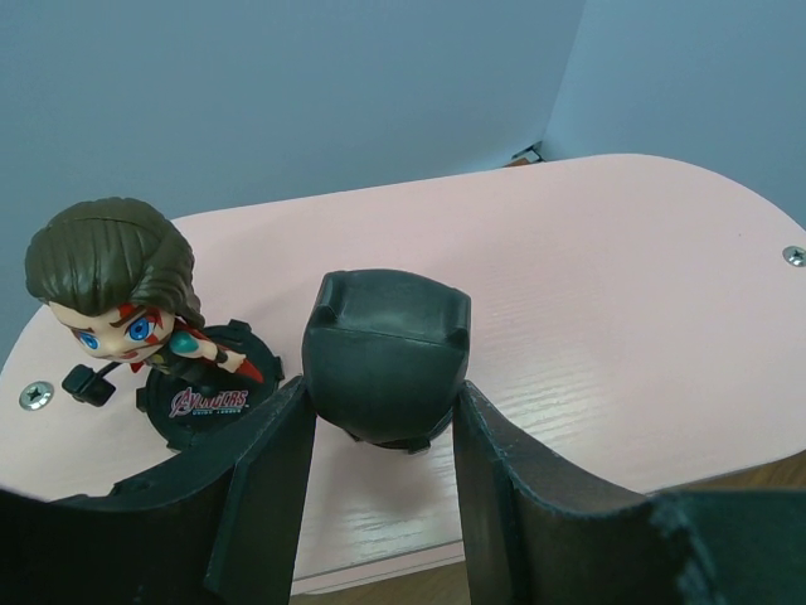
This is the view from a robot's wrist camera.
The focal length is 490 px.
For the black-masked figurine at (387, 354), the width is 4.1 centimetres.
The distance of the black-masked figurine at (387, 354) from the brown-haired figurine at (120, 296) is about 7.4 centimetres.
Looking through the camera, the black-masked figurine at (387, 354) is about 11.7 centimetres away.
